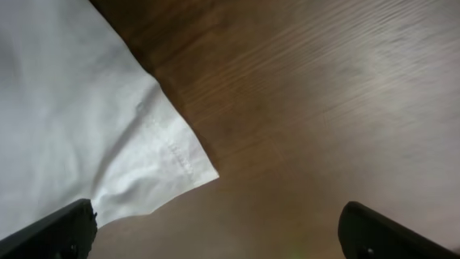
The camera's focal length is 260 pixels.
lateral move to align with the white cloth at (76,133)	Left 8.7 centimetres
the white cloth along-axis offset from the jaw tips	7.0 centimetres
